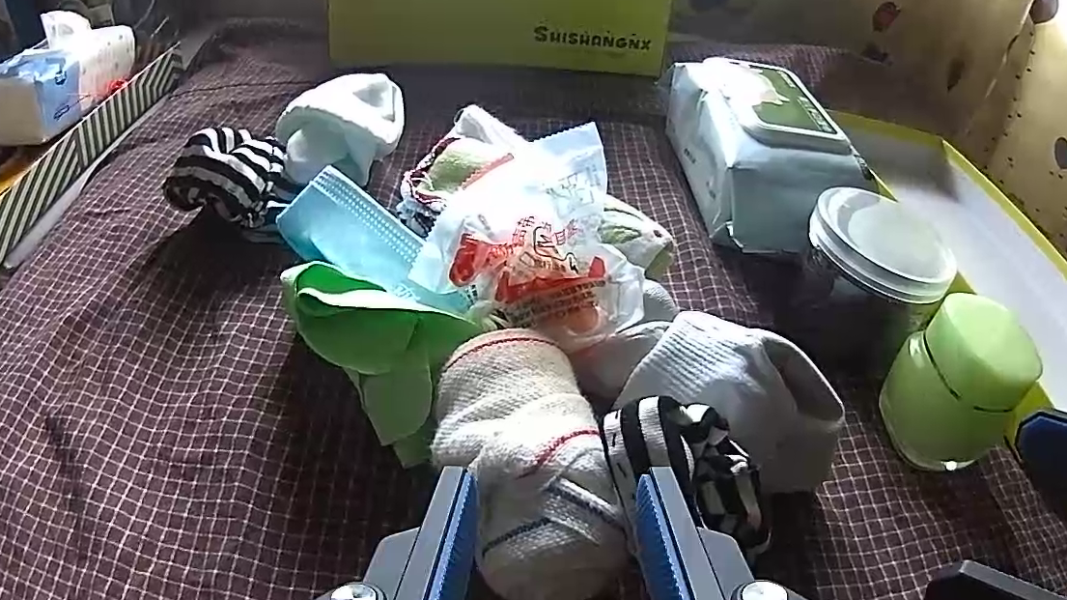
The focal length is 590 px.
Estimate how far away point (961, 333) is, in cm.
18.5
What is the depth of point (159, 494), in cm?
17.0
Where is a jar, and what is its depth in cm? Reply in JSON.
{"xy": [960, 377], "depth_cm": 18.3}
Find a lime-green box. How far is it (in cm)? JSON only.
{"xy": [397, 6], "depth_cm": 40.0}
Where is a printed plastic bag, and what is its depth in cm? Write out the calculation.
Position in the image: (515, 238)
Edges: (422, 286), (598, 230)
Apparent size = sqrt((598 - 422)^2 + (286 - 230)^2) = 185 px
True size: about 6.3 cm
Depth = focal length * true size / apparent size = 590 * 6.3 / 185 = 20.1 cm
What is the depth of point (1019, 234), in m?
0.339
